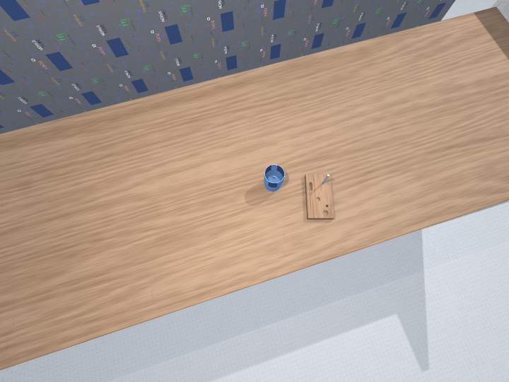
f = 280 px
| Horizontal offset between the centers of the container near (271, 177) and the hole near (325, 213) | 15 centimetres |
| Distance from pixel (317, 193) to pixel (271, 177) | 12 centimetres |
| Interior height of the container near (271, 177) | 6 centimetres |
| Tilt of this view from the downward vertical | 18 degrees |
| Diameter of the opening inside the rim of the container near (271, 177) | 4 centimetres |
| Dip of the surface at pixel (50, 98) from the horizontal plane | 90 degrees |
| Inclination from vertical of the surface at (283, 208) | 90 degrees |
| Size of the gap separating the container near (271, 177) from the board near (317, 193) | 6 centimetres |
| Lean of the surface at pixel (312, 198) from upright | 90 degrees |
